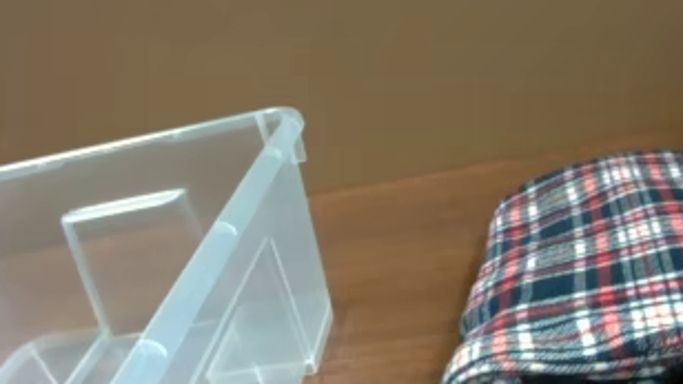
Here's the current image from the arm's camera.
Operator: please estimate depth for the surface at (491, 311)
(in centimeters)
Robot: 35.7 cm.
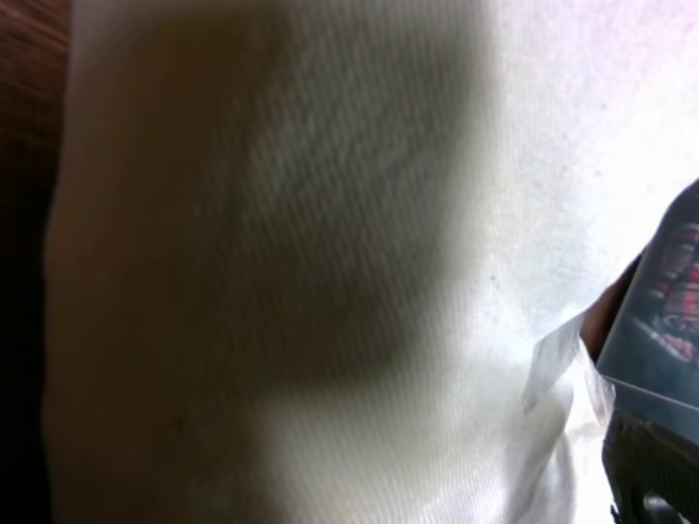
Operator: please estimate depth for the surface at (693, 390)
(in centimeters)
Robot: 28.4 cm.
